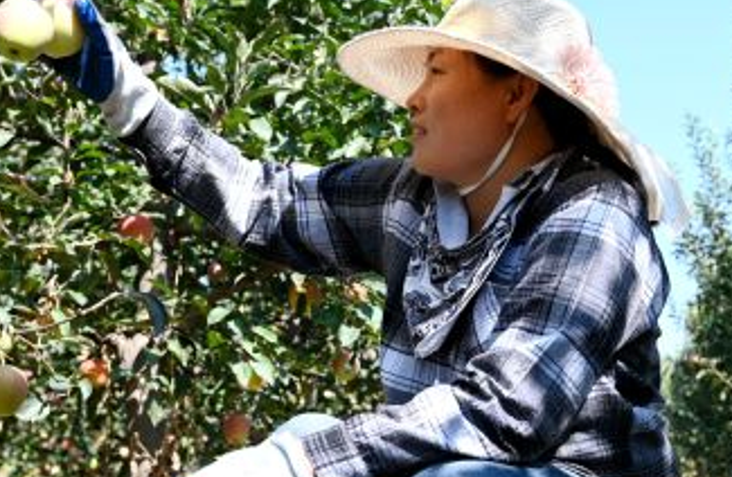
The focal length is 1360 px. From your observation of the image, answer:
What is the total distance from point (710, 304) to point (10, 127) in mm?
8665

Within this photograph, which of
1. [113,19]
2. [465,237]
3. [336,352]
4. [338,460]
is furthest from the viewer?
[336,352]

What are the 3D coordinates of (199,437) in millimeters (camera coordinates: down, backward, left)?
(781, -5325, 651)

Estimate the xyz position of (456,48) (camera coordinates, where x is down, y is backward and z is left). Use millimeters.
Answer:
(-332, -2405, -159)

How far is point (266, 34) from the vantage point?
369 cm

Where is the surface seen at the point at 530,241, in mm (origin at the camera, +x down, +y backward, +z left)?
(6, -2255, -274)

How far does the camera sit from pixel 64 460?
7.70 metres

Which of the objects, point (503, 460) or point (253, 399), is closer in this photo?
point (503, 460)

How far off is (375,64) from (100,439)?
4.27 meters

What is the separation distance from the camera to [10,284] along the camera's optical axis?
330 centimetres

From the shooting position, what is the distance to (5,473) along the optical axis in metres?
8.54

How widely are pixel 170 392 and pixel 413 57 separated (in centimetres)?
156

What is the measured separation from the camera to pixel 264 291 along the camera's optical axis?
386 centimetres

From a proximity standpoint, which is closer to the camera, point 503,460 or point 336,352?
point 503,460

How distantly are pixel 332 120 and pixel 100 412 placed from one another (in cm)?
228

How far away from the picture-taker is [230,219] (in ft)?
8.53

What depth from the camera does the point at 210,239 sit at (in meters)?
3.70

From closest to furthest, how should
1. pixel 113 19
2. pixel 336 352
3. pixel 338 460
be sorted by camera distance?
pixel 338 460 < pixel 113 19 < pixel 336 352

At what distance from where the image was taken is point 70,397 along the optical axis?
441cm

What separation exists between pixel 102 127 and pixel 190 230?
418mm

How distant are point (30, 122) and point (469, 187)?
1.61 meters

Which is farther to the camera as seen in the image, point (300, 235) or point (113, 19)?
point (113, 19)

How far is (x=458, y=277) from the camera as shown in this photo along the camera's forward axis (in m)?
2.32
